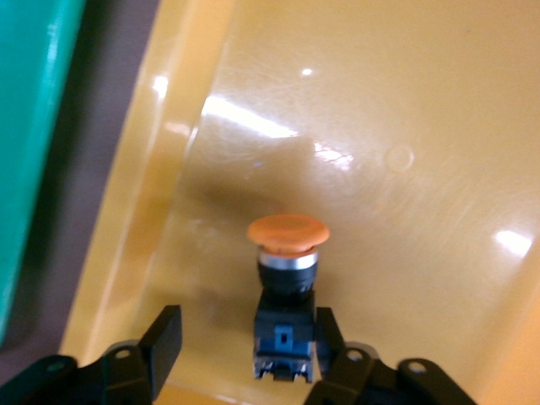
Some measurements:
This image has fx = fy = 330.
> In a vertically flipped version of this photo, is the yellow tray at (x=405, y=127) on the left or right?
right
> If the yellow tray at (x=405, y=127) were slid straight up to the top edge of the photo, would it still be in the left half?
no
